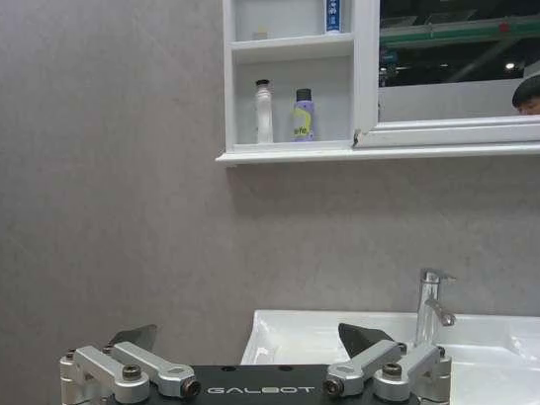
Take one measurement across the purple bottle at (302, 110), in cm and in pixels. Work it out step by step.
Real size ≈ 10.7 cm
Edges: (302, 89), (304, 140)
Apparent size = sqrt((304 - 302)^2 + (140 - 89)^2) = 51 px
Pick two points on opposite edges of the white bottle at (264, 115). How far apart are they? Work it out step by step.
Real size ≈ 13.5 cm
Edges: (263, 79), (265, 142)
Apparent size = sqrt((265 - 263)^2 + (142 - 79)^2) = 63 px
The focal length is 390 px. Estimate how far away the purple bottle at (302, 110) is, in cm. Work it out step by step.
Distance = focal length * real size / apparent size = 390 * 10.7 / 51 = 81.8 cm
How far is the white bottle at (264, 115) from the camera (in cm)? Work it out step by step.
Distance = focal length * real size / apparent size = 390 * 13.5 / 63 = 83.6 cm
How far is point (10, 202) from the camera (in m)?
1.006
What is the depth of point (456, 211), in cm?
86.7
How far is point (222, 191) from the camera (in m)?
0.930
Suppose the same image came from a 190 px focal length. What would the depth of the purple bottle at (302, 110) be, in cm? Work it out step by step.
Distance = focal length * real size / apparent size = 190 * 10.7 / 51 = 39.9 cm
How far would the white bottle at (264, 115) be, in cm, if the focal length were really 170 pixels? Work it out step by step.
Distance = focal length * real size / apparent size = 170 * 13.5 / 63 = 36.4 cm
